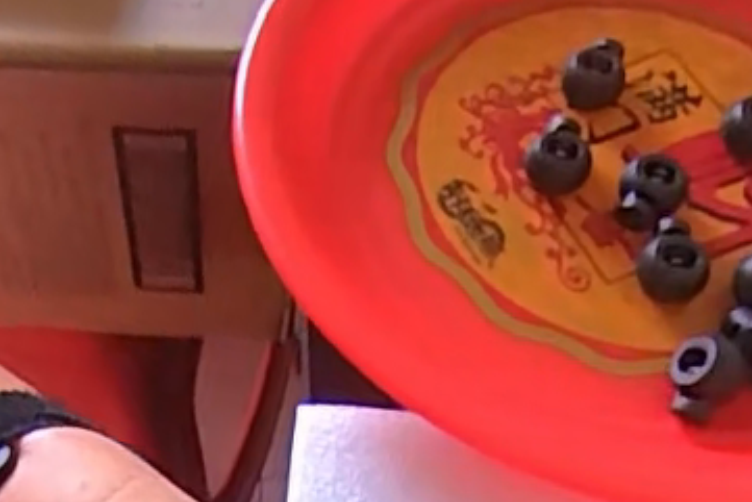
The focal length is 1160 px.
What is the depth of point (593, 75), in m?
0.338
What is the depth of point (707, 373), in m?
0.285
